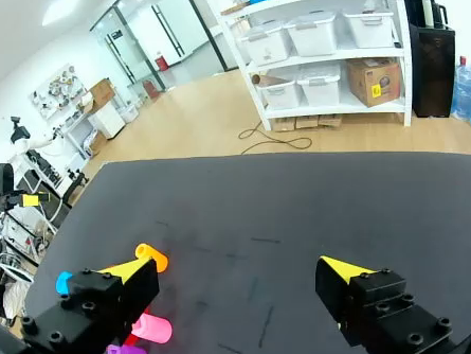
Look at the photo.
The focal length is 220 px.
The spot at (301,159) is 0 centimetres above the table.
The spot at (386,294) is 19 centimetres above the table.
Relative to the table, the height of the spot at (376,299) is 19 centimetres.
